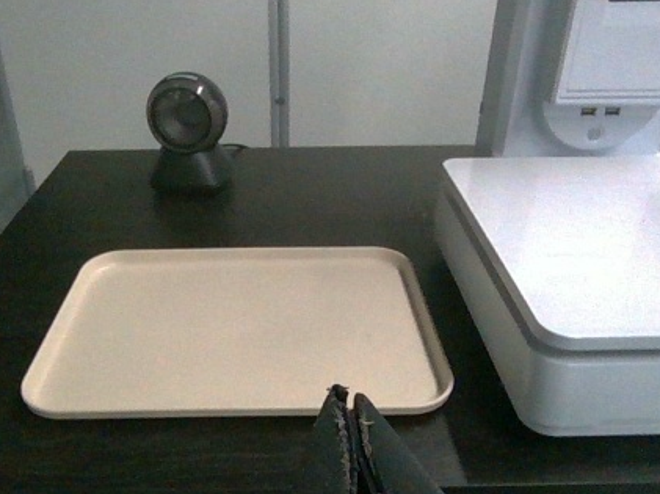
Give me the depth of the spot at (185, 146).
=> The spot at (185, 146) sits about 71.6 cm away.
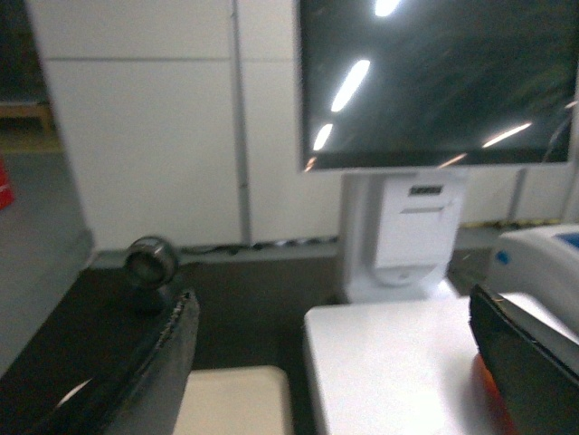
Give me the depth of the spot at (127, 275).
=> The spot at (127, 275) sits about 61.6 cm away.
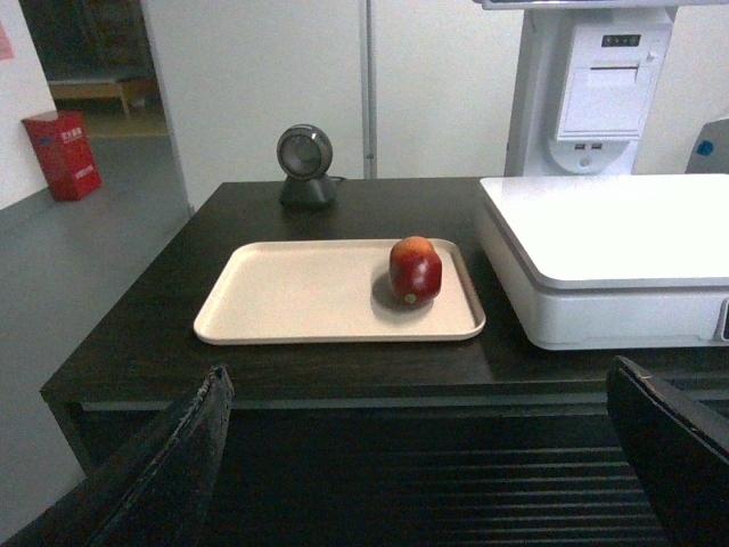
Give me the depth of the spot at (336, 465).
=> The spot at (336, 465) sits about 44.5 cm away.
